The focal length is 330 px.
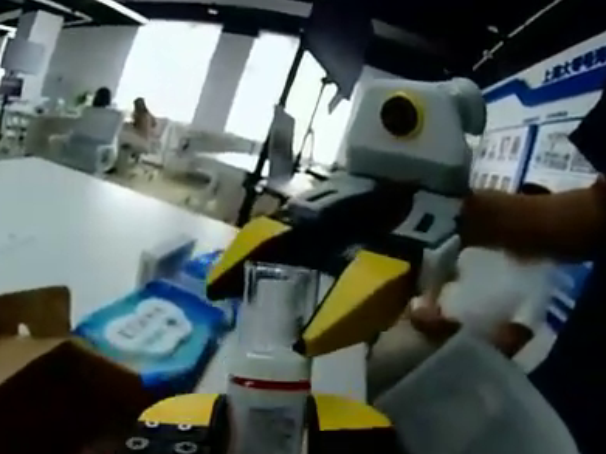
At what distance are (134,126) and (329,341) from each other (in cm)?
432.7

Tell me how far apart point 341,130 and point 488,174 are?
192.2 centimetres

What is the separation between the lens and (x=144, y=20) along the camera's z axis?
3873 millimetres

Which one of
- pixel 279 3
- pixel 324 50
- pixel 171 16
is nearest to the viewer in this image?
pixel 324 50

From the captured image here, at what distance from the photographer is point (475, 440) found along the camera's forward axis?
22.7 centimetres

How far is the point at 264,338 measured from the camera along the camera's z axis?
0.10 meters

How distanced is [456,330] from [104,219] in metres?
1.07

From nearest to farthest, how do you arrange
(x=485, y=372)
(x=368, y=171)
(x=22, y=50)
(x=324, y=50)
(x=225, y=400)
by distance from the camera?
(x=225, y=400) < (x=368, y=171) < (x=485, y=372) < (x=324, y=50) < (x=22, y=50)

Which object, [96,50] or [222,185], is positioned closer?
[222,185]

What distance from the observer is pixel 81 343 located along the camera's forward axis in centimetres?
17.9

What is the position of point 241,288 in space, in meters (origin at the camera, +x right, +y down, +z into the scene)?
(-0.024, 0.025, 0.127)

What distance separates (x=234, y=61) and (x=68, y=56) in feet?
10.14

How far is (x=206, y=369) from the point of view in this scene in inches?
12.96

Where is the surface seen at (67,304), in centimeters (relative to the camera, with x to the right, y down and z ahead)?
(-17.0, 5.5, 18.9)

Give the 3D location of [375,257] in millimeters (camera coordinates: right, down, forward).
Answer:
(28, 12, 124)

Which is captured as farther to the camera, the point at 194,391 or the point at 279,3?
the point at 279,3

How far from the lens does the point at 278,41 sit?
3949 millimetres

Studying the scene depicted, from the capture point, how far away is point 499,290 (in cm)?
101.5

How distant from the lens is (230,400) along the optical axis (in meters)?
0.09

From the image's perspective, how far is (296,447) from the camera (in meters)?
0.09

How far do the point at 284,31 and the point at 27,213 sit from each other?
4303 millimetres

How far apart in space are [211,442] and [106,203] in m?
0.78

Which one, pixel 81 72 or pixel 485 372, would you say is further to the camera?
pixel 81 72
